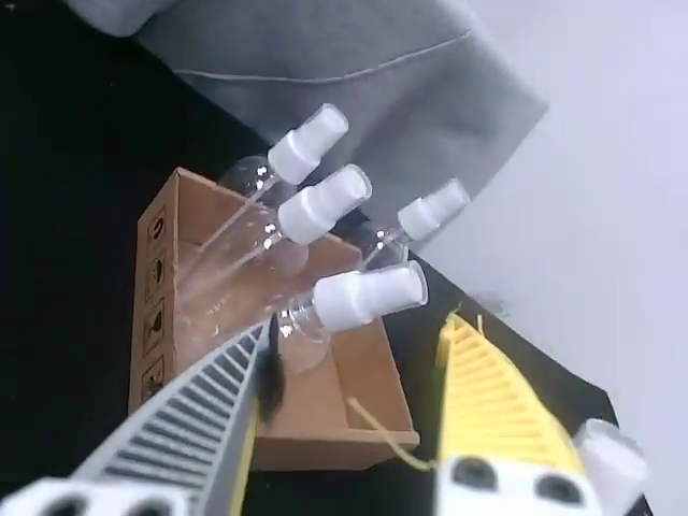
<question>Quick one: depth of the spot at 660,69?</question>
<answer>I'd estimate 892 mm.</answer>
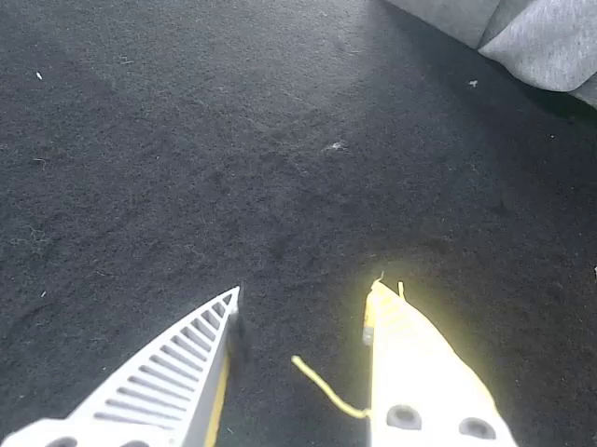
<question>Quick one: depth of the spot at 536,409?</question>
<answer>I'd estimate 203 mm.</answer>
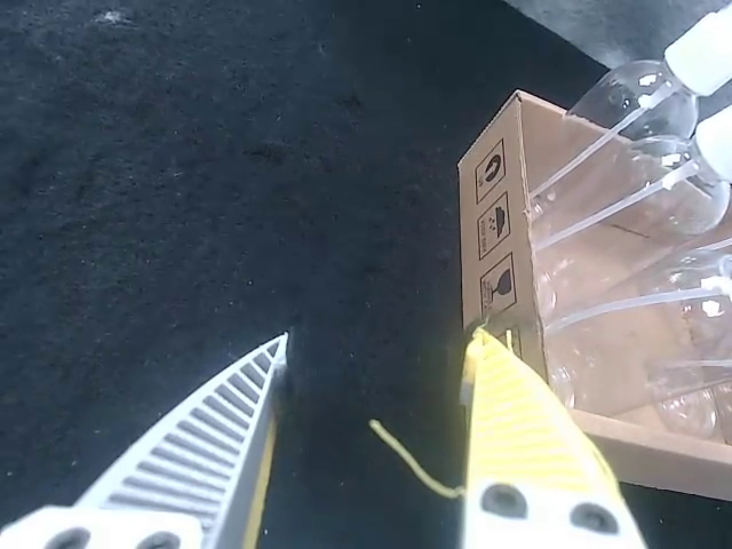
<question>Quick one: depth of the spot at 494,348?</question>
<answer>I'd estimate 134 mm.</answer>
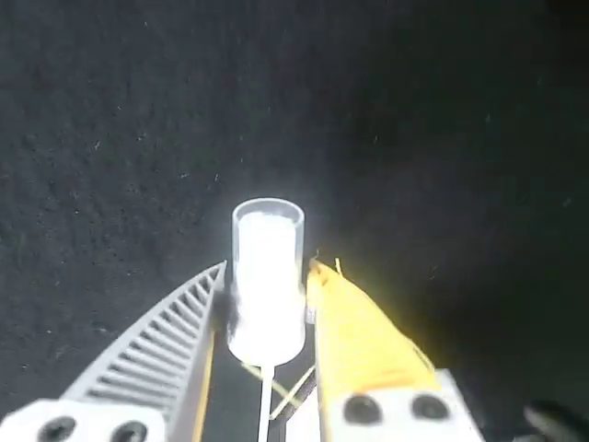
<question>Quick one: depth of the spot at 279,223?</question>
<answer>I'd estimate 121 mm.</answer>
